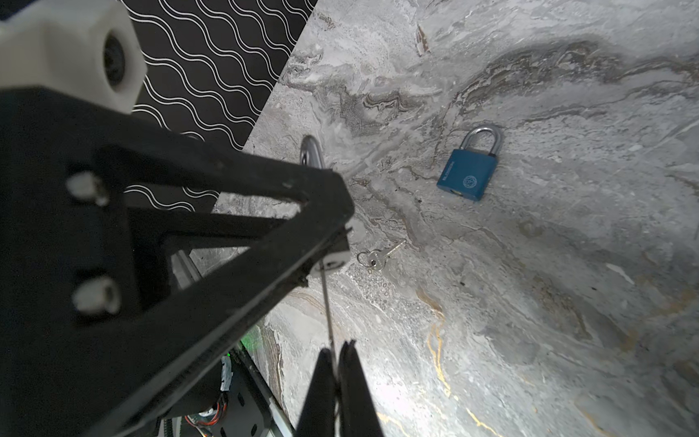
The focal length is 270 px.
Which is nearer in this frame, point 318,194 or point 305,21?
point 318,194

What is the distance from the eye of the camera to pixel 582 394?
0.169 metres

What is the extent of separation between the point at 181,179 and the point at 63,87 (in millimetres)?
68

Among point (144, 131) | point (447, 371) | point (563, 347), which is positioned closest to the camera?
point (144, 131)

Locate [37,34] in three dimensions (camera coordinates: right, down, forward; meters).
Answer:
(-0.098, -0.054, 0.079)

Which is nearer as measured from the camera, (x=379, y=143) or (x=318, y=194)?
(x=318, y=194)

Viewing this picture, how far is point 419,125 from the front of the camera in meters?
0.289

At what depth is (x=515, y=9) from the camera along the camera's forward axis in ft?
0.867

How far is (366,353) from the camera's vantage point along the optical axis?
251 mm

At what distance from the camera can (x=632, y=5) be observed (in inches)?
8.27

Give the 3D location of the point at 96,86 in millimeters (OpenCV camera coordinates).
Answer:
(-91, -45, 92)

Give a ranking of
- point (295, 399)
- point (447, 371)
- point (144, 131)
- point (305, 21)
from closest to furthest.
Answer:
point (144, 131) < point (447, 371) < point (295, 399) < point (305, 21)

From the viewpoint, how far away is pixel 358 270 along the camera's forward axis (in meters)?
0.280

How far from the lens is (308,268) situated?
0.097m

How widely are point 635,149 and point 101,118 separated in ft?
0.902

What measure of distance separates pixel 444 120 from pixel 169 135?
10.30 inches

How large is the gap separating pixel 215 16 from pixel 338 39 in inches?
9.10

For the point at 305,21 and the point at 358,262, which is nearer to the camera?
the point at 358,262

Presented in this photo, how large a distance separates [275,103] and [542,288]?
46.2cm

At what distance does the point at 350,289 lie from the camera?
280mm

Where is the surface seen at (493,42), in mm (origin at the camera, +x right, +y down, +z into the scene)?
(141, -162, 268)

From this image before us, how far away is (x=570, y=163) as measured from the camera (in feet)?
0.669

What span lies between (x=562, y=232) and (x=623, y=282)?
0.039 metres
